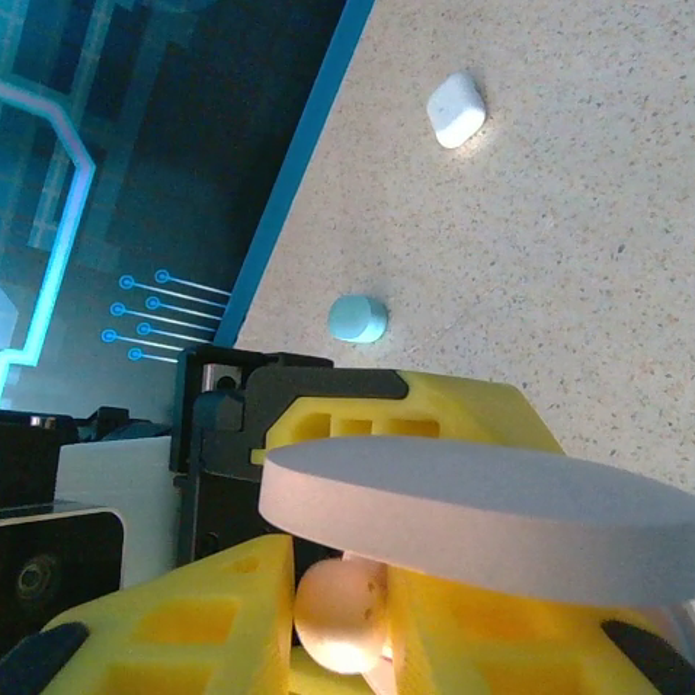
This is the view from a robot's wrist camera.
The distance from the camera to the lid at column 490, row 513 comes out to 2 in.
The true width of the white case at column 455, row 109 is 2 in.
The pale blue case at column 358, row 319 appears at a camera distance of 20 in.
